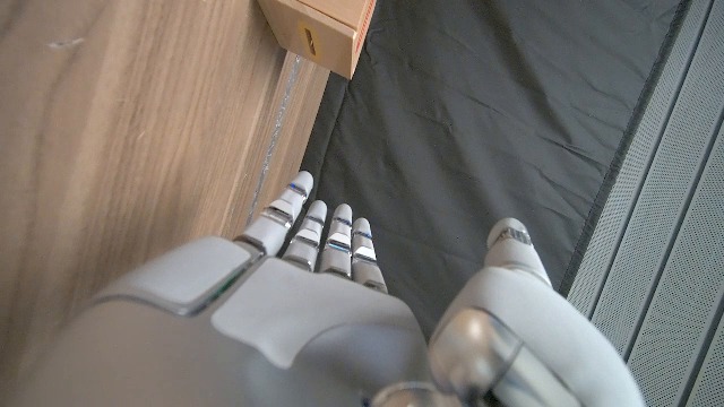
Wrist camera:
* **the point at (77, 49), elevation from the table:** 0 cm.
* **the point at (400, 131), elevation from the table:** 21 cm.
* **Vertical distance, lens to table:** 12 cm.
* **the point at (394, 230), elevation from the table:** 28 cm.
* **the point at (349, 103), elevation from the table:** 6 cm.
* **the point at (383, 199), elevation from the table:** 22 cm.
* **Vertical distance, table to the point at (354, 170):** 13 cm.
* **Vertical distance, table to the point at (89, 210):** 0 cm.
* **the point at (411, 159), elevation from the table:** 26 cm.
